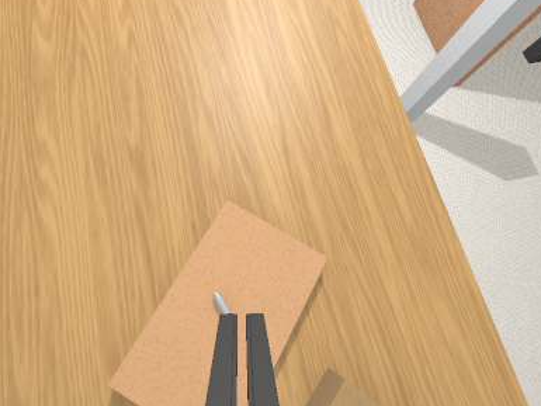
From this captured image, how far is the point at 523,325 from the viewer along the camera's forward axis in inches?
53.51

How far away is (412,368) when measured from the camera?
308 mm

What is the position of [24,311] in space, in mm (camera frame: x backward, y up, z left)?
(-257, -118, 268)

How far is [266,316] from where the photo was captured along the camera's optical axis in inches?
10.94

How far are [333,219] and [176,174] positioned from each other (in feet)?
0.69

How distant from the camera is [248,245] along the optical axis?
0.989ft

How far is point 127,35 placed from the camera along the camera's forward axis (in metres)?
0.40

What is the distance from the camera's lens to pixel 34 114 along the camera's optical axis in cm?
33.6

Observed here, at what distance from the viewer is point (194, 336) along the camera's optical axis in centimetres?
25.9

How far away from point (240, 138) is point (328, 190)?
0.451 feet

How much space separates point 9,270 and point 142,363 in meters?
0.19

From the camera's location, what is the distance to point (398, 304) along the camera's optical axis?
1.089 ft

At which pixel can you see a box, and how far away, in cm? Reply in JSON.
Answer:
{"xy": [191, 312], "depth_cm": 26.6}

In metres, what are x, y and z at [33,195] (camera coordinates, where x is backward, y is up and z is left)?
(-0.301, 0.008, 0.288)

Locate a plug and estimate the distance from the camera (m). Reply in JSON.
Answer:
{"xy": [221, 302], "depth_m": 0.267}

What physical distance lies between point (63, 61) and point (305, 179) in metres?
0.38
